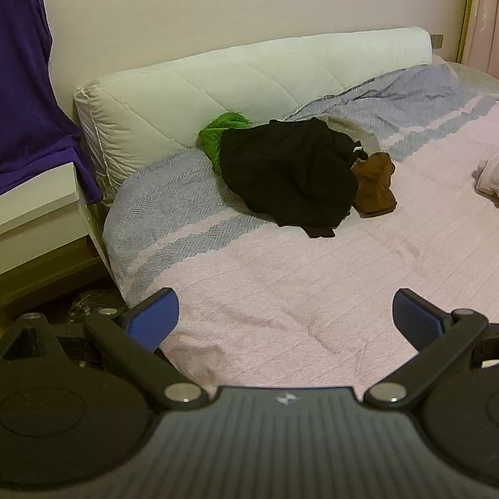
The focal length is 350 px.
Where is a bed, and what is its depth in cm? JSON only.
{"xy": [295, 286], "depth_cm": 68.3}
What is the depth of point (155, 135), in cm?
91.5
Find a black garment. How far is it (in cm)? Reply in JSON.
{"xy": [291, 178], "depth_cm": 81.6}
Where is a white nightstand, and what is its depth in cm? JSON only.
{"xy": [14, 229], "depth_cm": 65.8}
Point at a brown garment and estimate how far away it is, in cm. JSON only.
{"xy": [374, 185], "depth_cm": 84.5}
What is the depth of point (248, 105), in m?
1.023
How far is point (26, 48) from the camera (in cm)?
69.5
